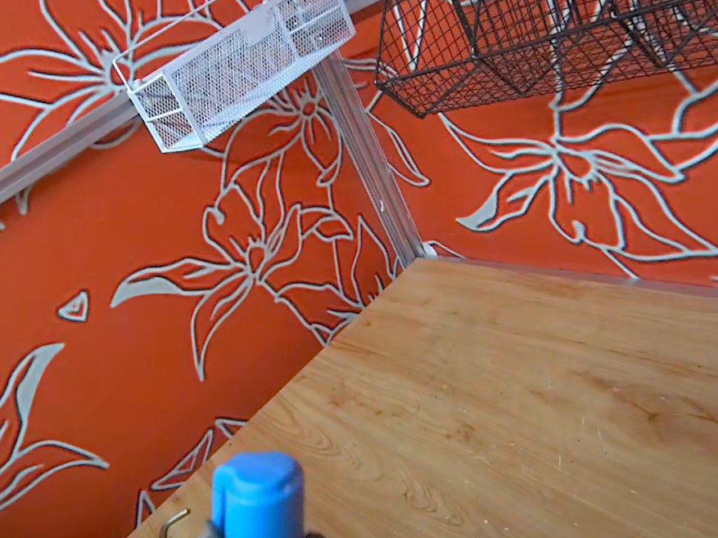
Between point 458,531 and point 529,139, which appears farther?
point 529,139

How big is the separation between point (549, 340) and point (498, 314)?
8.7cm

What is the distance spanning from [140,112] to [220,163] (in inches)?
5.45

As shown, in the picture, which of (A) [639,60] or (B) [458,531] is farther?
(A) [639,60]

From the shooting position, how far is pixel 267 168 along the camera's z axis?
0.80 metres

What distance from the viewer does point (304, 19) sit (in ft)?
2.10

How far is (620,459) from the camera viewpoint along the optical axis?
506 mm

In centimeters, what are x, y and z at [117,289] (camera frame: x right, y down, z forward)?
(-31.9, 2.6, 67.9)

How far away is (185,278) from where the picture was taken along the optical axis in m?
0.74

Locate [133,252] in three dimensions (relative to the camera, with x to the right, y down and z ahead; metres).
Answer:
(-0.302, -0.021, 0.688)

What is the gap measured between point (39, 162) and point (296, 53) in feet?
1.08

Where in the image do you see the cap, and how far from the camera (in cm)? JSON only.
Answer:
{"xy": [257, 505], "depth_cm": 8.3}

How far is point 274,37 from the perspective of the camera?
0.62 m

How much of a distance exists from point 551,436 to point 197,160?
20.59 inches

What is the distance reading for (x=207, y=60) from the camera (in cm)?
57.3

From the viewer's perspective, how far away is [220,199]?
2.494 ft

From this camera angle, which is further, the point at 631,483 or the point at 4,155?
the point at 4,155

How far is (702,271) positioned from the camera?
647mm
